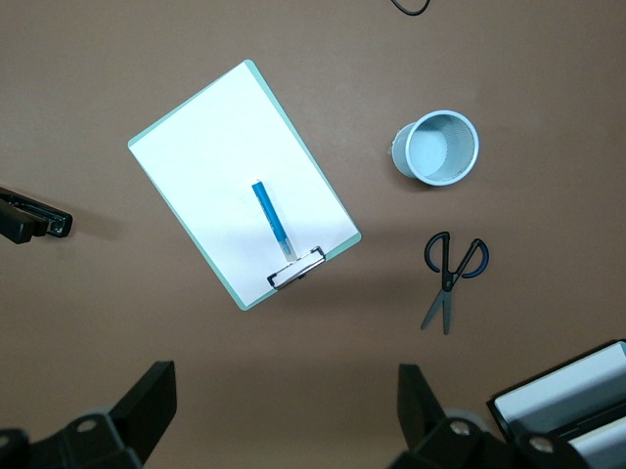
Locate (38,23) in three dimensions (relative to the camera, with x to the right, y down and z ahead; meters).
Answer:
(-0.393, -0.302, 0.534)

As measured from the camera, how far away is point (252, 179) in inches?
22.19

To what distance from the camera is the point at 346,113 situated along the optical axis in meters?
0.548

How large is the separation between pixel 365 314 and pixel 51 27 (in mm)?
622

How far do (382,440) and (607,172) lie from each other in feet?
1.795

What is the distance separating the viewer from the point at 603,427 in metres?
0.494

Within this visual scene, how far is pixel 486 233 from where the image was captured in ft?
1.879

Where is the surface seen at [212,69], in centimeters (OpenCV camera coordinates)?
(-14.8, -24.0, 54.1)

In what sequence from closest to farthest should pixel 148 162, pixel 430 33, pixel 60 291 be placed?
pixel 430 33, pixel 148 162, pixel 60 291

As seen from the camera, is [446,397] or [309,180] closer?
[309,180]

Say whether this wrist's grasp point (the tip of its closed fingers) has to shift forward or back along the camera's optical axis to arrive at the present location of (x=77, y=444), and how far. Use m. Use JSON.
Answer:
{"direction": "back", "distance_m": 0.068}

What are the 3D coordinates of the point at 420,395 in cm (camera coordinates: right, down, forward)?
(3.4, 5.2, 12.3)

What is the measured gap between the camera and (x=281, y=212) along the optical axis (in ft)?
1.872

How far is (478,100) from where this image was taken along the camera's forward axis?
542 mm

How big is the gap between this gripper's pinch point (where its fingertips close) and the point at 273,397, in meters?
0.507

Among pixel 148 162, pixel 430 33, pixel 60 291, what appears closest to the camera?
pixel 430 33

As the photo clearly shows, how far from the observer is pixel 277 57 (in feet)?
1.762

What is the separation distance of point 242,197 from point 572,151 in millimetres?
493

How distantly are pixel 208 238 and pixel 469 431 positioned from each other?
0.523m

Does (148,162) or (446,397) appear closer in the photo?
(148,162)

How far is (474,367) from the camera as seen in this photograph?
0.608 metres

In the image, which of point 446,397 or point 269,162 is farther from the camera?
point 446,397

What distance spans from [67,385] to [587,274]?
0.858 meters

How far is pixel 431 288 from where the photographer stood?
0.588 m

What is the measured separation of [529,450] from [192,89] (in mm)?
574

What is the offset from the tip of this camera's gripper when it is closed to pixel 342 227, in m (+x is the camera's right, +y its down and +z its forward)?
(0.052, -0.074, 0.409)

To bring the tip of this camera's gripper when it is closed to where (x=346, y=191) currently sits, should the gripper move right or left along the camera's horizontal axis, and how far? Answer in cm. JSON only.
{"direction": "right", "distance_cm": 5.7}
